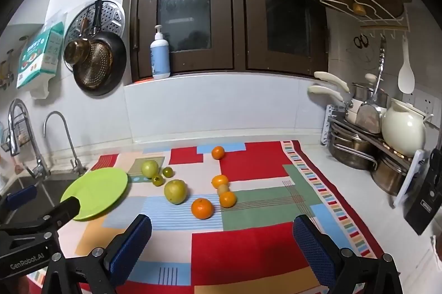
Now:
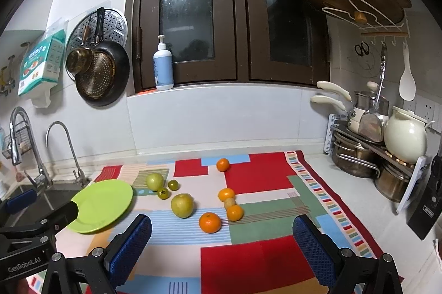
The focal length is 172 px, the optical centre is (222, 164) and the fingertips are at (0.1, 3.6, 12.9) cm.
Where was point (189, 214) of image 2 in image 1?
[182, 200]
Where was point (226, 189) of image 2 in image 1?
[219, 176]
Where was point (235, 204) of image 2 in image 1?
[228, 190]
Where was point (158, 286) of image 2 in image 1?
[148, 272]
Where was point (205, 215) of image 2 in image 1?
[198, 200]
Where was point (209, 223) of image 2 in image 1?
[201, 209]
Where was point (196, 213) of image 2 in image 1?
[189, 199]
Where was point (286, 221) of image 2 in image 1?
[280, 209]
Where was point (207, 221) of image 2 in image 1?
[199, 207]
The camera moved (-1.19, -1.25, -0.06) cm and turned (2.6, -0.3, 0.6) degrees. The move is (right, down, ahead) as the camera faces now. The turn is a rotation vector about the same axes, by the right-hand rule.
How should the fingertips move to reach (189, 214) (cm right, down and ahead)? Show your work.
Same point in image 1: (182, 200)
Lens distortion: small
Corrected for the turn = (182, 200) rotated by (-2.6, 0.3, -0.6) degrees = (183, 209)
Shift in x = 183 − 189 = -6 px, too small to triangulate
Estimated depth ≈ 34.3 cm
Right of the camera ≈ -6.8 cm
Down from the camera ≈ 10.4 cm
Offset = (right, down, depth) − fingertips = (-6.8, 10.4, 34.3) − (0.1, 3.6, 12.9) = (-6.9, 6.8, 21.4) cm
Between the fingers? no
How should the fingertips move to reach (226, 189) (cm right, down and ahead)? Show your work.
Same point in image 1: (219, 176)
Lens distortion: small
Corrected for the turn = (219, 176) rotated by (-2.6, 0.3, -0.6) degrees = (220, 184)
Shift in x = 220 − 226 = -6 px, too small to triangulate
Estimated depth ≈ 39.2 cm
Right of the camera = (x − centre x) × depth / focal length = (226 − 222) × 39.2 / 172 = 0.9 cm
Down from the camera = (y − centre y) × depth / focal length = (189 − 164) × 39.2 / 172 = 5.7 cm
Offset = (right, down, depth) − fingertips = (0.9, 5.7, 39.2) − (0.1, 3.6, 12.9) = (0.8, 2.1, 26.3) cm
Between the fingers? no
